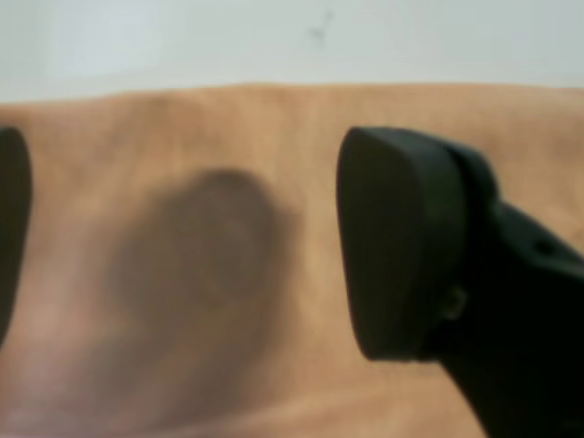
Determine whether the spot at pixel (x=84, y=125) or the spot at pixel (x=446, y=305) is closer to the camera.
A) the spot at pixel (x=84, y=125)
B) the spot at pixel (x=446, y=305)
B
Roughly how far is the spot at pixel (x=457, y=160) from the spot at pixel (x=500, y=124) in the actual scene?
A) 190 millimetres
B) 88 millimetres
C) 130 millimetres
B
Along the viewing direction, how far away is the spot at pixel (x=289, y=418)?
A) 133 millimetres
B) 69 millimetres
A
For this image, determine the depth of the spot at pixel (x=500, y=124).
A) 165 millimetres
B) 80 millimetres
A
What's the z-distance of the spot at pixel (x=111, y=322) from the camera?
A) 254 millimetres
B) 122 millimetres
B
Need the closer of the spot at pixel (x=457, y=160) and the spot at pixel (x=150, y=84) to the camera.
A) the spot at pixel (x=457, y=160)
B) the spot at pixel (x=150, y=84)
A
